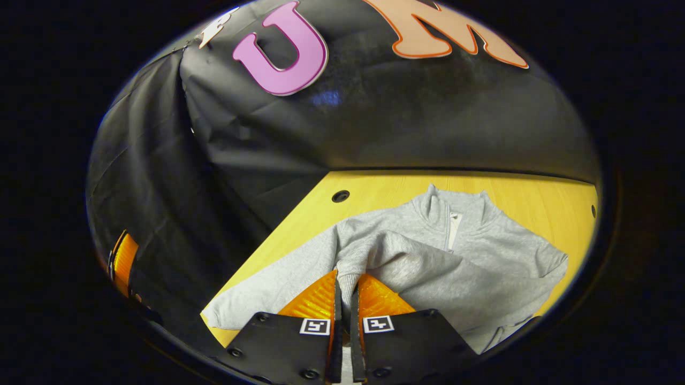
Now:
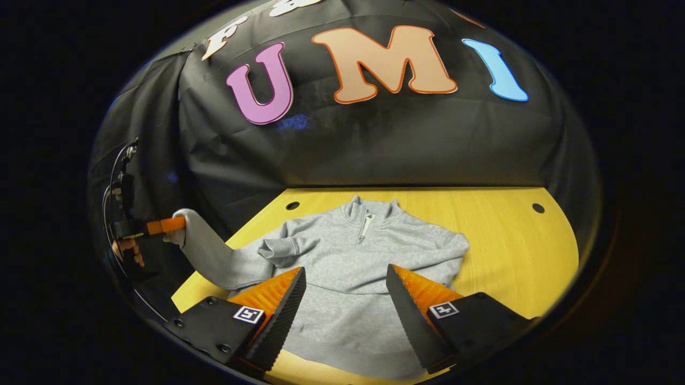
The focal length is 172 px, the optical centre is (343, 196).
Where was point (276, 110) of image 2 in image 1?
[307, 73]
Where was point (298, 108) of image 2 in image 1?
[338, 66]
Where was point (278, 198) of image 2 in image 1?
[320, 184]
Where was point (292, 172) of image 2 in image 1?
[336, 152]
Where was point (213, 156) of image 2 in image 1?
[234, 142]
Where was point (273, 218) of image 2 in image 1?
[318, 214]
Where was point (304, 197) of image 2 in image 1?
[354, 184]
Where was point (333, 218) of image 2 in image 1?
[404, 220]
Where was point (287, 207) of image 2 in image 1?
[333, 198]
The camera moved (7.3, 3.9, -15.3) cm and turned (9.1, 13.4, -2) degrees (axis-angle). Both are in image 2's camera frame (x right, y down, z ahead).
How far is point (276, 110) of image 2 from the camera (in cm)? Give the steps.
Match in image 1: (307, 73)
Lens distortion: too large to triangulate
Estimated depth ~ 47.9 cm
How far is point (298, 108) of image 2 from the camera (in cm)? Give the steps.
Match in image 1: (338, 66)
Lens distortion: too large to triangulate
Estimated depth ~ 46.9 cm
